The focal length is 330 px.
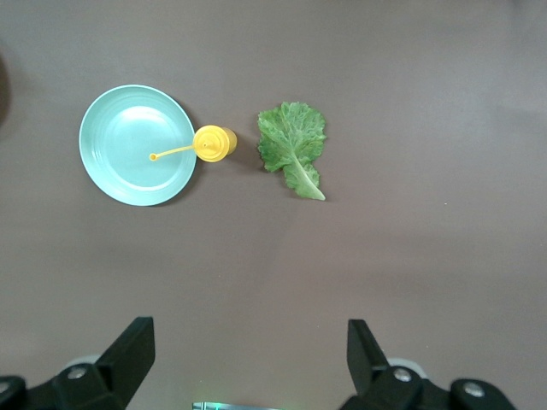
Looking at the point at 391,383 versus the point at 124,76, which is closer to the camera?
the point at 391,383

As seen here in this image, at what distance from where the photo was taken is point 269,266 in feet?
2.00

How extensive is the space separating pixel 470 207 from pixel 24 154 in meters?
0.79

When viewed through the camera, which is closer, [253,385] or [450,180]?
[450,180]

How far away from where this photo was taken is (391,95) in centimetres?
54.6

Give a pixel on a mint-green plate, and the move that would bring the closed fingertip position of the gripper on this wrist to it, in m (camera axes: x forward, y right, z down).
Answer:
(129,145), offset (0.402, -0.240, -0.164)

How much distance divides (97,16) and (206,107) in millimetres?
226

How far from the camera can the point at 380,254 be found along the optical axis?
0.60 m

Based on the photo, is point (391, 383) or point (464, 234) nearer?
point (391, 383)

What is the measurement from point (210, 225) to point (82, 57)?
0.35 m

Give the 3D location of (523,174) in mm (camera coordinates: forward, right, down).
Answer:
(565, 428, -55)

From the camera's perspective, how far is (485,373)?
0.64m

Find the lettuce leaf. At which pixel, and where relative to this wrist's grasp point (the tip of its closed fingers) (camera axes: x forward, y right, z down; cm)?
(292,145), offset (38.1, 3.9, -16.0)

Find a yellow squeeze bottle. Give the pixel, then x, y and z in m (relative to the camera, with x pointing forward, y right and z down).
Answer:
(214, 142), at (0.420, -0.077, -0.081)

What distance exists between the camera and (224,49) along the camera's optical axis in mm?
539

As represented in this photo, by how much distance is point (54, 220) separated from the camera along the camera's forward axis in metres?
0.60

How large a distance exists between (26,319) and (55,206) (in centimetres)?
24.4

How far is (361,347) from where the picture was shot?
0.12 m

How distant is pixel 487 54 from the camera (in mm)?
530

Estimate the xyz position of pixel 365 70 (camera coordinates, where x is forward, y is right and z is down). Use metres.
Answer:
(0.539, 0.147, -0.223)
